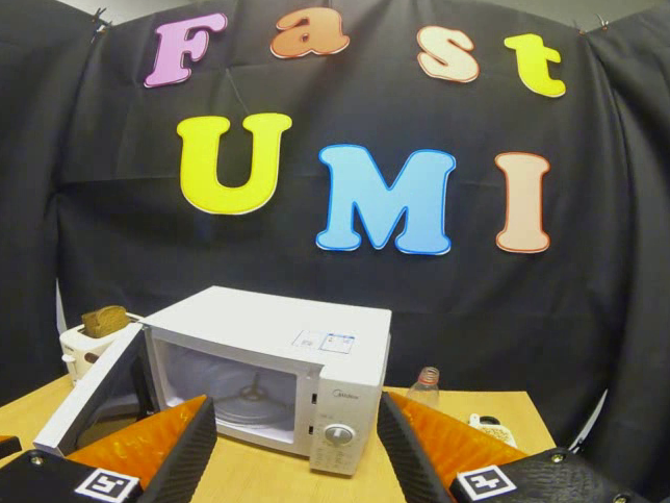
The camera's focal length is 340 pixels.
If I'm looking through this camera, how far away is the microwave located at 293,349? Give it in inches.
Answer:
18.4 in
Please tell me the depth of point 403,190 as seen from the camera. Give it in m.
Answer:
0.819 m
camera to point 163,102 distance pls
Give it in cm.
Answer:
82.6 cm
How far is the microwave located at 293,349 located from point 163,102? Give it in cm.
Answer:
89.7 cm
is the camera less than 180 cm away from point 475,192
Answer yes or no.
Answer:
Yes
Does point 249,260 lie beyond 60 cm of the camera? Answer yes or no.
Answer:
Yes
